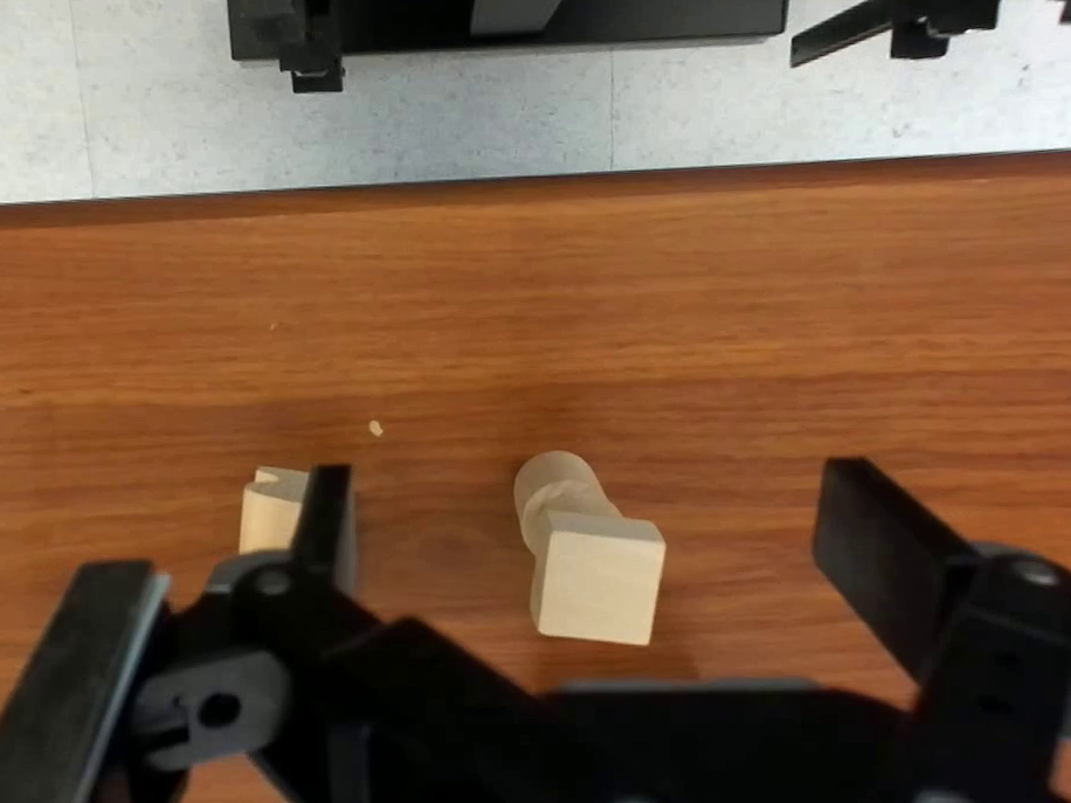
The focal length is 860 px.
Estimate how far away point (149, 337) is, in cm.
28.8
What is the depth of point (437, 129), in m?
0.998
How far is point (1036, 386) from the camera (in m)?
0.288
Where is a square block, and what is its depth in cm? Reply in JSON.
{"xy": [598, 576], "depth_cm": 23.5}
